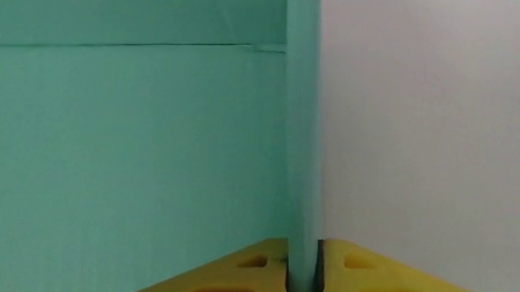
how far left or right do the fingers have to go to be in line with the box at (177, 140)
For the box at (177, 140): 3.7 cm to the left.
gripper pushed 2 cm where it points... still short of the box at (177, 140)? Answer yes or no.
yes
